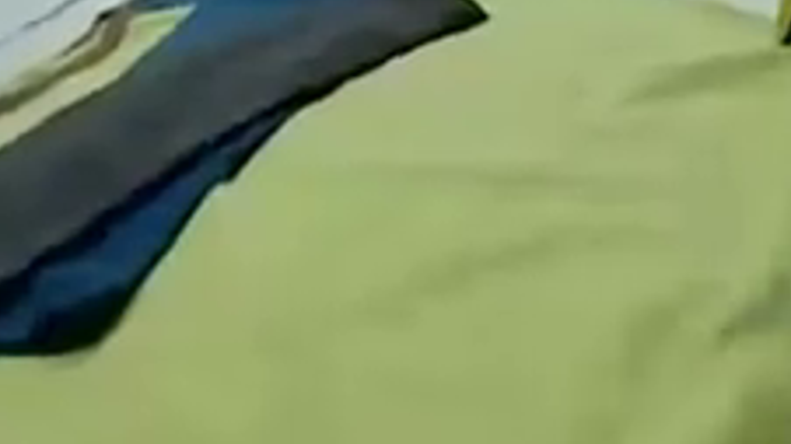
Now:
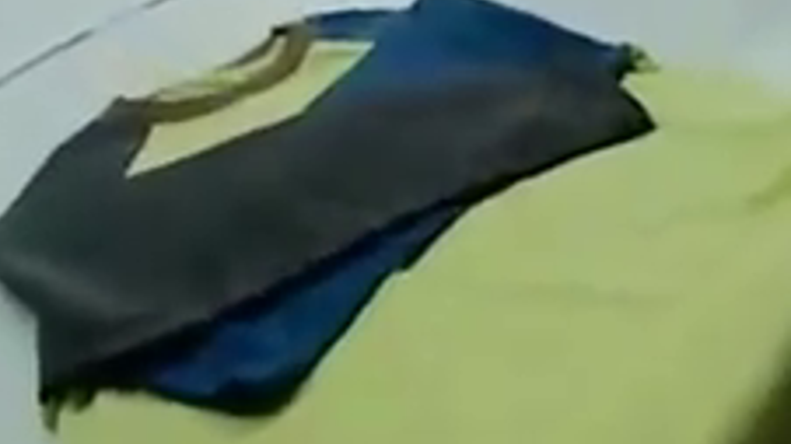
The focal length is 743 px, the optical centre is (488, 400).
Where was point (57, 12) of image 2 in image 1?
out of view
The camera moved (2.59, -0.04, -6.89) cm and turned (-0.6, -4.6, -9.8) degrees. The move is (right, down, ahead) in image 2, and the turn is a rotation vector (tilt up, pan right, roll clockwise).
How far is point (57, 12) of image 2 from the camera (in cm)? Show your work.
Match in image 1: out of view, so can't triangulate
Estimated depth ≈ 51.5 cm
